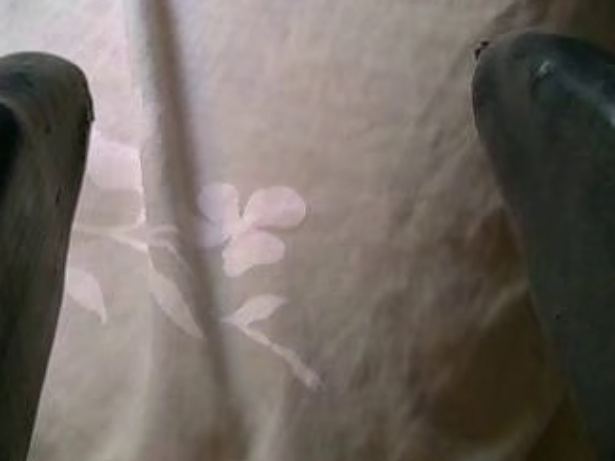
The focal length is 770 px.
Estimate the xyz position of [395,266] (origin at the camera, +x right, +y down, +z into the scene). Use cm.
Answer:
(2.6, 1.1, 23.4)

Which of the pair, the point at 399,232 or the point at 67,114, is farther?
the point at 399,232

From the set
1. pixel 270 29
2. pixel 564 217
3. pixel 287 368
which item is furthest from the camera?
pixel 270 29

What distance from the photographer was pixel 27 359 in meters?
0.08

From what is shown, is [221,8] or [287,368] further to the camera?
[221,8]

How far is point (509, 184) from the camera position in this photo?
93 mm

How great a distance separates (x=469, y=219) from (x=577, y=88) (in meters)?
0.18

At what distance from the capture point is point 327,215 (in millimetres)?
242

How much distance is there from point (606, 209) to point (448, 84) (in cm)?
20.5

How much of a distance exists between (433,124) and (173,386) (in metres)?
0.12

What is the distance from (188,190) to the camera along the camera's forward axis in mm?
254

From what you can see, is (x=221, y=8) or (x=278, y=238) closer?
(x=278, y=238)

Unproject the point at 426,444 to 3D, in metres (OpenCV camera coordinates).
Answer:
(0.033, 0.060, 0.220)

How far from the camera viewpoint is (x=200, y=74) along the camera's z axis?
28.5cm

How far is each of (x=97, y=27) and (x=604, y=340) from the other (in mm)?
280

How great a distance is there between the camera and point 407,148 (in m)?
0.25

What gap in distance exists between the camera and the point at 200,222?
0.25m

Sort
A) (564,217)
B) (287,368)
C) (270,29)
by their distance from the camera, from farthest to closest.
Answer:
1. (270,29)
2. (287,368)
3. (564,217)

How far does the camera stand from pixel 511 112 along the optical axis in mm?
88

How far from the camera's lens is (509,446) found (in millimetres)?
245

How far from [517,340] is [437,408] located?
43 millimetres

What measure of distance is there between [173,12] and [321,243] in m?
0.13

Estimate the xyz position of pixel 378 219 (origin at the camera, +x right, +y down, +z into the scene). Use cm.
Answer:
(2.2, -0.4, 24.1)
